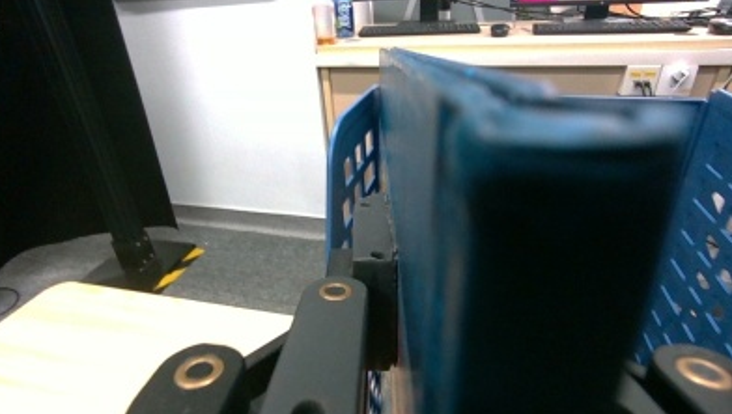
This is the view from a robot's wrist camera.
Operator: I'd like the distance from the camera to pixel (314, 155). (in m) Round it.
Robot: 1.52 meters
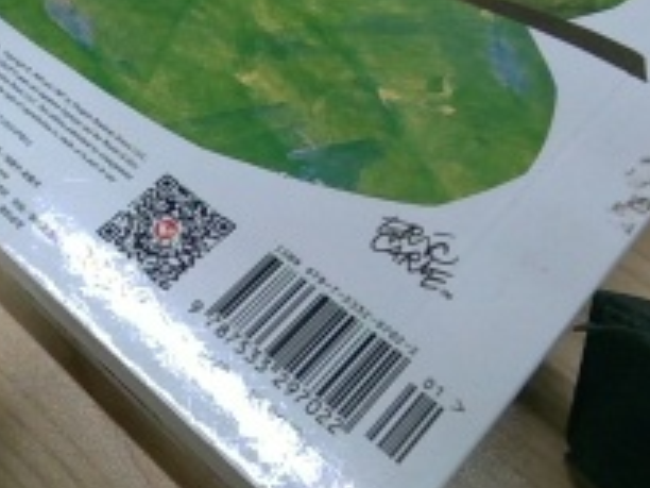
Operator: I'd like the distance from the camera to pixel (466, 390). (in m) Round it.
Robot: 0.09 meters
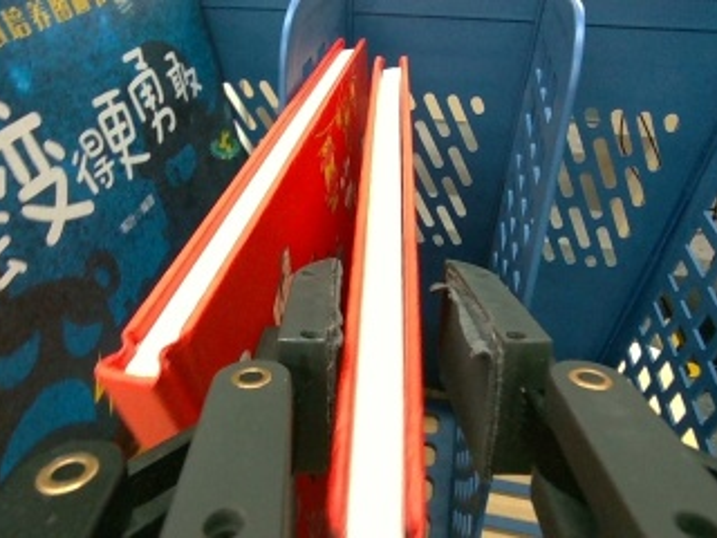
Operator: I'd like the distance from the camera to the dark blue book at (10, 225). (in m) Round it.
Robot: 0.13 meters
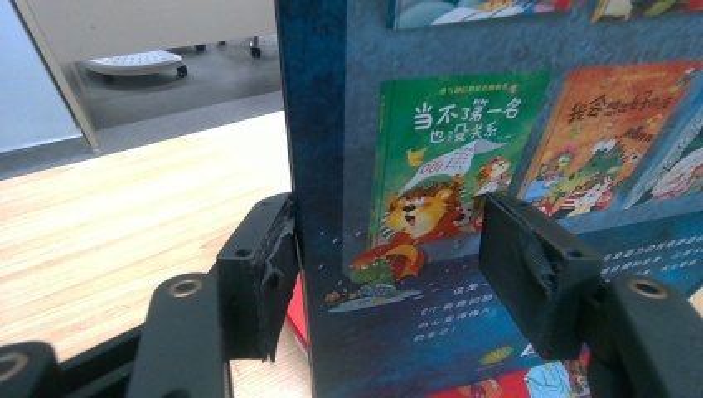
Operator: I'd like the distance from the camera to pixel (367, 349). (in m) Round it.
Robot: 0.14 meters
